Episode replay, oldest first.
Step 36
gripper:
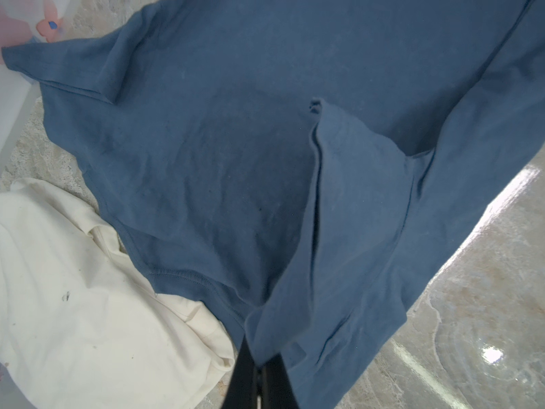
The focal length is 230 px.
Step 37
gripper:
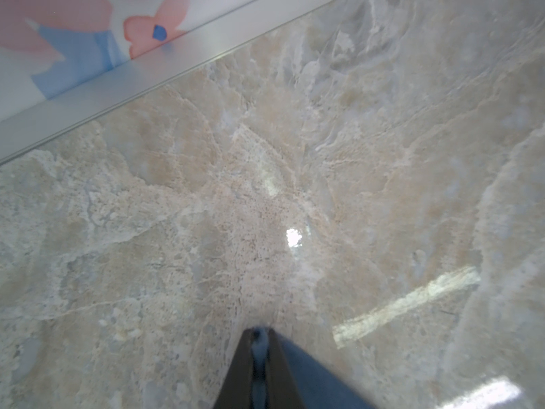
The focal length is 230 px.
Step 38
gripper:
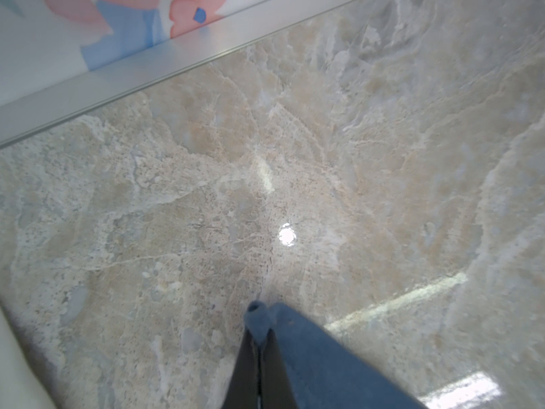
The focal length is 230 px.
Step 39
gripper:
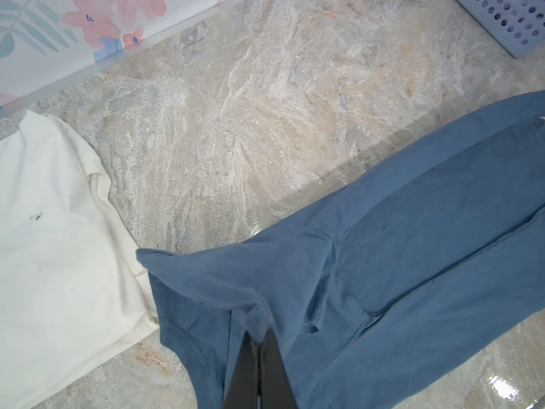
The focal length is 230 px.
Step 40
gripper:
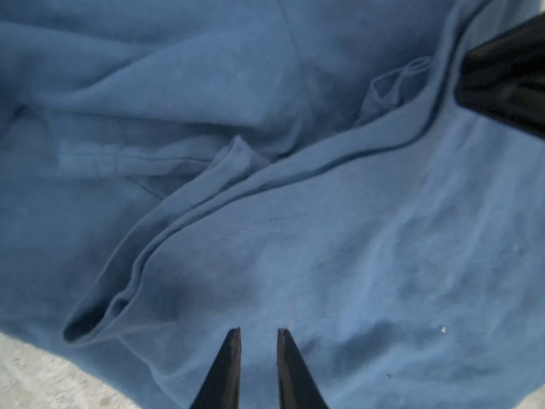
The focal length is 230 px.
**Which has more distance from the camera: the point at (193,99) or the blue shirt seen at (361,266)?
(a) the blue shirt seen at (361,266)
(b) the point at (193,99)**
a

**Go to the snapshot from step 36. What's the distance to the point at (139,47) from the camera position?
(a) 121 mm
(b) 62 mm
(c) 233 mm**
c

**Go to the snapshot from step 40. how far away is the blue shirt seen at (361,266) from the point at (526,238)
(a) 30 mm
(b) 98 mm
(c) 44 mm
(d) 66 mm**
b

